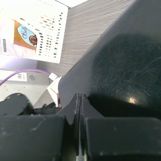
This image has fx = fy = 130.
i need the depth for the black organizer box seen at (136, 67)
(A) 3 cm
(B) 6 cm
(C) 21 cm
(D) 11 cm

(D)

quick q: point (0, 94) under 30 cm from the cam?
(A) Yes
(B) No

(B)

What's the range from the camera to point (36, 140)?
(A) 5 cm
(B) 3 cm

(B)

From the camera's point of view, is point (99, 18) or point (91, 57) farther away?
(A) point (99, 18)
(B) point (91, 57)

(A)

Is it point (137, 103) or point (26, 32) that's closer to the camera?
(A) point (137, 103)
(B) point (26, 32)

(A)

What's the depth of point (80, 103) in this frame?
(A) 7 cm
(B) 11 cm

(B)

